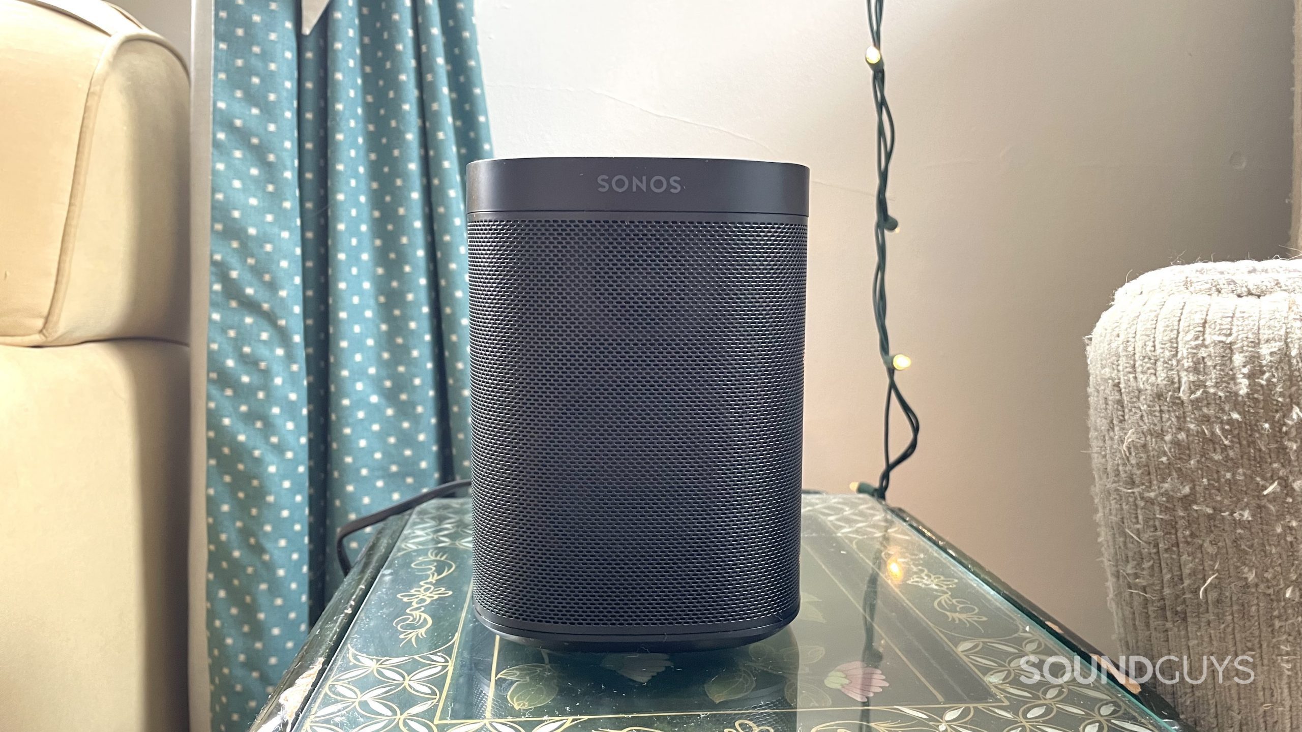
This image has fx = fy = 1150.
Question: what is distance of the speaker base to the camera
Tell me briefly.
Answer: The speaker base sits about 399 millimetres away.

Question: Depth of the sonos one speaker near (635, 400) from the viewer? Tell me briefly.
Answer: I'd say 394 millimetres.

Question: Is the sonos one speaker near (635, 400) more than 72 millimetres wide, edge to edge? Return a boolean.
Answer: true

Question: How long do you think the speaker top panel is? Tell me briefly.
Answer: About 114 millimetres.

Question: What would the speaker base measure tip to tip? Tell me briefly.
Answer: Estimated 111 millimetres.

